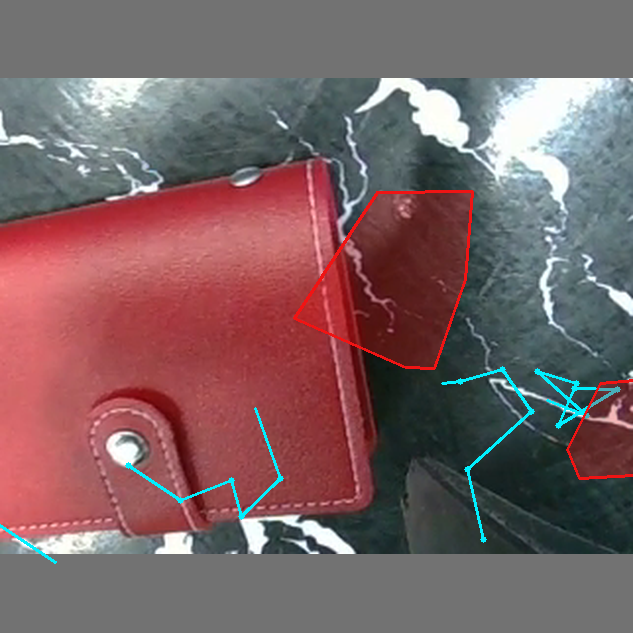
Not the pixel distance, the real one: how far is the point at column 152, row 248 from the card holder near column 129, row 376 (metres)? 0.029 metres
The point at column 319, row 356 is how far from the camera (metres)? 0.162 metres
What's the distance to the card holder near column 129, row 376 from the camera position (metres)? 0.165 metres
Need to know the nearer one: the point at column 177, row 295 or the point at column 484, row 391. the point at column 177, row 295
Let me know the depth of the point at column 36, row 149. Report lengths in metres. 0.170 metres
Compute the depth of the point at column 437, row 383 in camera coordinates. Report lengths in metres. 0.188 metres
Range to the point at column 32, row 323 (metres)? 0.162 metres
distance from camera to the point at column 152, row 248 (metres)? 0.157 metres
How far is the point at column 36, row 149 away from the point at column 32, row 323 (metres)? 0.040 metres
